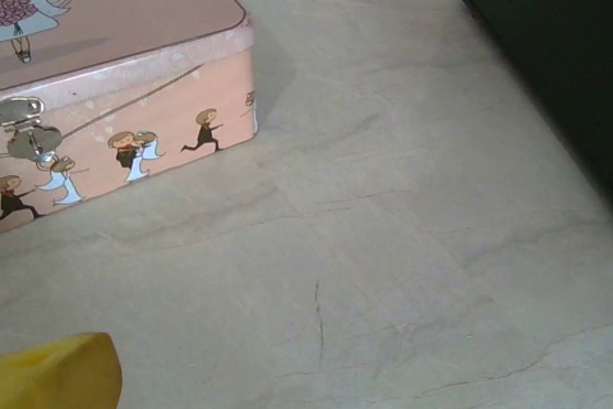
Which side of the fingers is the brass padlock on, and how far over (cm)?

Left by 16.2 cm

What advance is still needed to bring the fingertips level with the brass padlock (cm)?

15.5 cm

